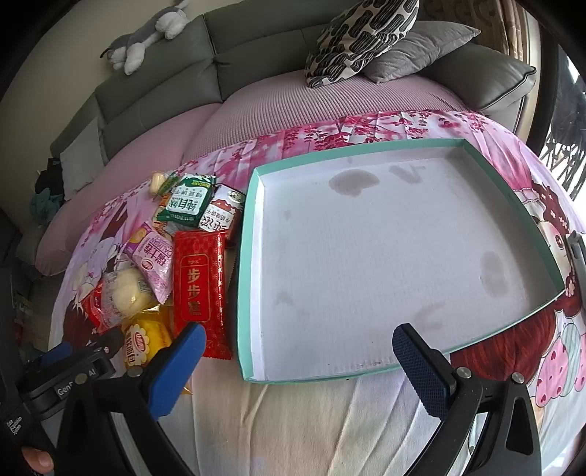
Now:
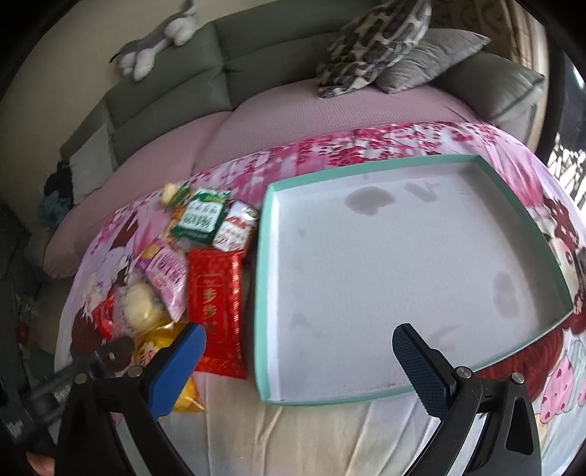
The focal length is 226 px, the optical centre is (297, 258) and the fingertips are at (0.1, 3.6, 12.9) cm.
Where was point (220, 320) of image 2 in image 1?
[204, 300]
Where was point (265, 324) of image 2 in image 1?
[249, 304]
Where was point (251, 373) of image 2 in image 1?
[235, 353]
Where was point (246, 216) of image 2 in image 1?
[231, 199]
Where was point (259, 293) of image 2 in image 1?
[243, 274]
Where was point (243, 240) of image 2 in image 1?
[228, 222]
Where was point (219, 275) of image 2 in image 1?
[203, 254]
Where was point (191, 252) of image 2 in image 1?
[177, 234]
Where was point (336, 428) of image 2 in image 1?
[322, 408]
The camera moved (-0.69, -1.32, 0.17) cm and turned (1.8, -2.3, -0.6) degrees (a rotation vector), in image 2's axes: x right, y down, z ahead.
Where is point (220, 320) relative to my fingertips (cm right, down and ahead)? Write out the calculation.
Same point in image 1: (204, 300)
Lens distortion: too large to triangulate
Estimated depth ≈ 18.3 cm
Right of the camera ≈ -6.7 cm
Down from the camera ≈ 5.4 cm
Offset = (right, down, depth) - fingertips = (-6.7, 5.4, 18.3) - (0.1, 3.6, 12.9) = (-6.8, 1.8, 5.4) cm
Between the fingers? no
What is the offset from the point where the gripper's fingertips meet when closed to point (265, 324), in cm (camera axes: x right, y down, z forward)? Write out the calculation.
Same point in image 1: (249, 304)
Lens distortion: too large to triangulate
Estimated depth ≈ 17.5 cm
Right of the camera ≈ -2.6 cm
Down from the camera ≈ 5.4 cm
Offset = (right, down, depth) - fingertips = (-2.6, 5.4, 17.5) - (0.1, 3.6, 12.9) = (-2.7, 1.8, 4.6) cm
Between the fingers? no
